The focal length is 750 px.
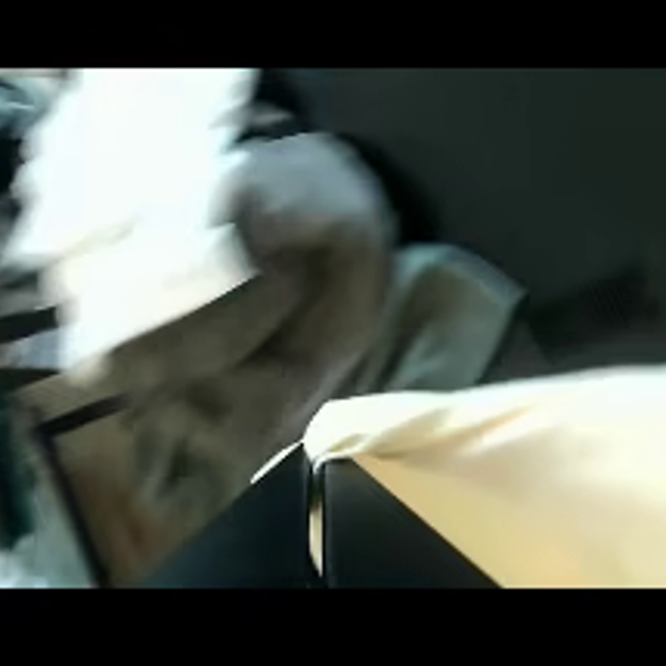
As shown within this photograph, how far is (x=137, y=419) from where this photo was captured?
1.801ft

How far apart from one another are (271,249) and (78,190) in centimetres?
18.8

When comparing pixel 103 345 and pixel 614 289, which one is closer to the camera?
pixel 614 289

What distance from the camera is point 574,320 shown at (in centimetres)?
40.7

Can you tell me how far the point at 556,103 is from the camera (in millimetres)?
396

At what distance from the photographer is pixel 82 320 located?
21.62 inches

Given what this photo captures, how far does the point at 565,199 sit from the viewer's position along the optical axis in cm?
39.9

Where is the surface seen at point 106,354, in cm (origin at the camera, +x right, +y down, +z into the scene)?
(-16.4, 1.6, 53.6)

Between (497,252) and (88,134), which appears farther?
(88,134)

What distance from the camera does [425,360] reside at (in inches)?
18.49

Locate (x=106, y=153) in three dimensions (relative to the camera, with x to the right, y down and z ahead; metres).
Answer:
(-0.178, -0.141, 0.581)

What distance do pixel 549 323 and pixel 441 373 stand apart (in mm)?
76

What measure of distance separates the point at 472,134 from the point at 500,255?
0.072 metres

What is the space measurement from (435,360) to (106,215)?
0.896ft

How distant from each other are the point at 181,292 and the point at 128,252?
60mm

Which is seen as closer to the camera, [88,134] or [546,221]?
[546,221]

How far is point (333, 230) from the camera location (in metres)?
0.481

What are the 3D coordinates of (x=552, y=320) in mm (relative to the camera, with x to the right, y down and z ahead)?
(122, -7, 416)

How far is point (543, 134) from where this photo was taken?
403 mm

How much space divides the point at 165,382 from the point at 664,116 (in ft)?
1.190

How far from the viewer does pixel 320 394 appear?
51.3 cm
